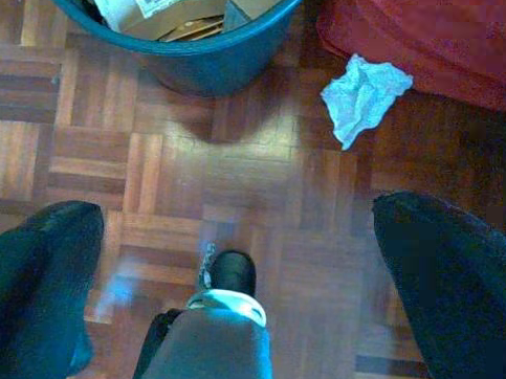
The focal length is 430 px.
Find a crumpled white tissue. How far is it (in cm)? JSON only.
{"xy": [360, 97], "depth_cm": 60.0}
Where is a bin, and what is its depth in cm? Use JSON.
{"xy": [213, 54], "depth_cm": 39.2}
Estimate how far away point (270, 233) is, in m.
0.635
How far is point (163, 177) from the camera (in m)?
0.643
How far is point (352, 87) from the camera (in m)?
0.604
